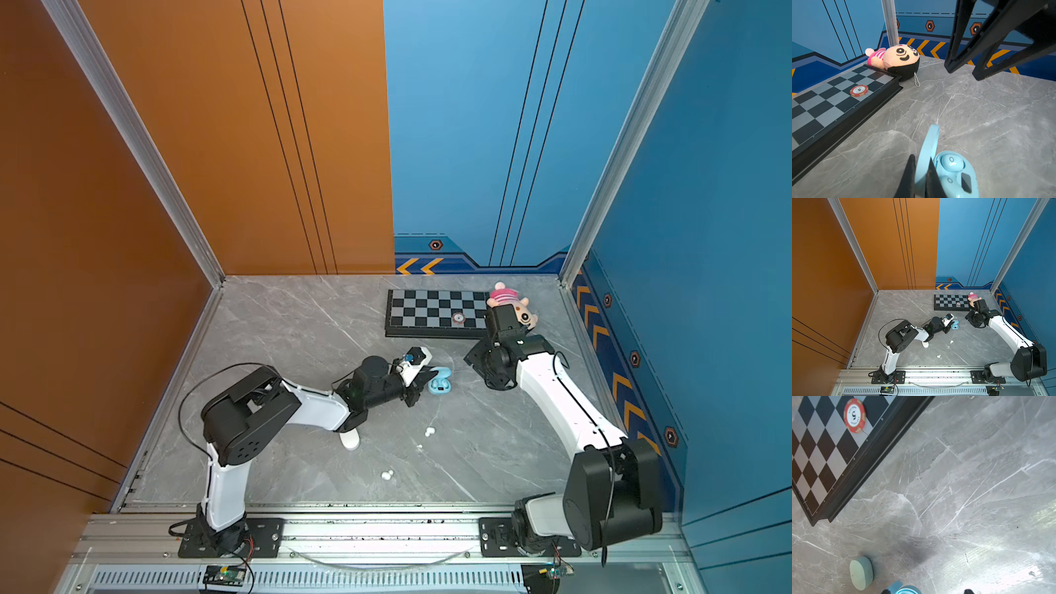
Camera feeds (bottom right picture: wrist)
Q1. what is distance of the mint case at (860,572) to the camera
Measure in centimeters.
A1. I'd say 27.2 cm.

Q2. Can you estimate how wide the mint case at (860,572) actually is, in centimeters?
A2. Somewhere near 4.5 cm.

